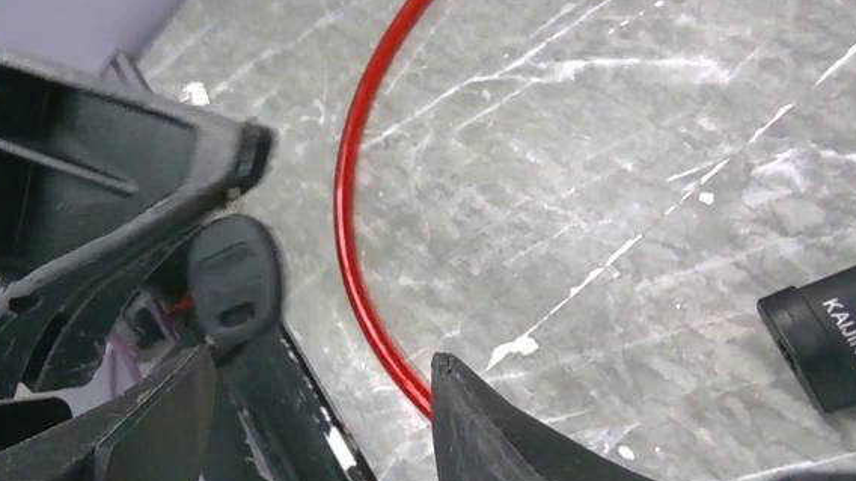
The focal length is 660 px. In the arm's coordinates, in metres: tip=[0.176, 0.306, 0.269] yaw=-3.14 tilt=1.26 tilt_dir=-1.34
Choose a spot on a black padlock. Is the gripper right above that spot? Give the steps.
Black padlock: pixel (852, 338)
Spot straight below the gripper: (608, 440)
Gap right in the image ~ 0.113 m
Gap up in the image ~ 0.036 m
Image right, in the arm's axes = (cos(yaw), sin(yaw)) = (cos(-3.14), sin(-3.14)) = (-1.000, -0.002)
Image up, in the arm's axes = (-sin(yaw), cos(yaw)) = (0.002, -1.000)
Move = gap right * image right + gap up * image up = 0.113 * (-1.000, -0.002) + 0.036 * (0.002, -1.000) = (-0.113, -0.036) m
New position = tip + move = (0.176, 0.306) + (-0.113, -0.036) = (0.063, 0.270) m
Length of the move = sqrt((-0.113)**2 + (-0.036)**2) = 0.119 m
Lined up (within 0.02 m)? 0.119 >= 0.02, so no
